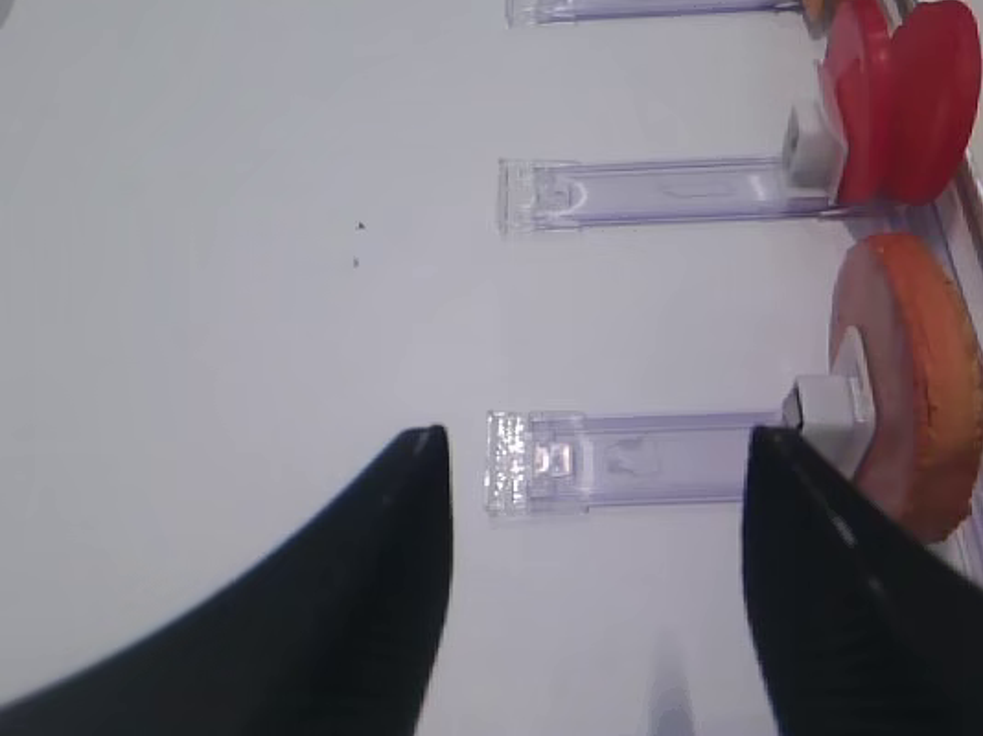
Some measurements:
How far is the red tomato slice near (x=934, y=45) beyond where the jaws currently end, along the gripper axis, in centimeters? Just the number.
23.3
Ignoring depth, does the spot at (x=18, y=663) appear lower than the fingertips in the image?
yes
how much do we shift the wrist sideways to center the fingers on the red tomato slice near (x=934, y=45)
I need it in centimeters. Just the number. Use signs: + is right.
12.7
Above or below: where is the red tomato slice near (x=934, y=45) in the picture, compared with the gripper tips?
above
